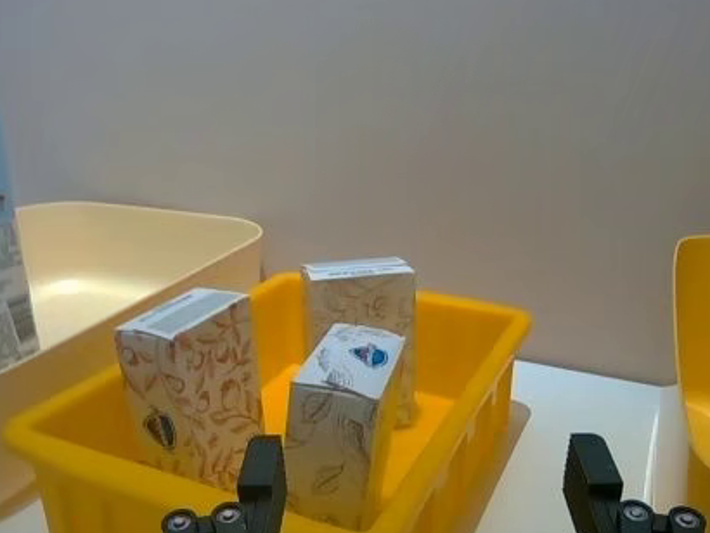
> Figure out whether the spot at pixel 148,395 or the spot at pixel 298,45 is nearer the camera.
spot at pixel 148,395
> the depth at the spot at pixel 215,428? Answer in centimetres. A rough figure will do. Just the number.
33
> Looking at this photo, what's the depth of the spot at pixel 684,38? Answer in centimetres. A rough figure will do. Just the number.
41
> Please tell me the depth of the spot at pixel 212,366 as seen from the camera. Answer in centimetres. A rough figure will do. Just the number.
33
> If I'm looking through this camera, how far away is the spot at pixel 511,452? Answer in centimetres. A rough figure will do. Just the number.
40
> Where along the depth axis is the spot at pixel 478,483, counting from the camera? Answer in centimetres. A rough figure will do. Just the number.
37
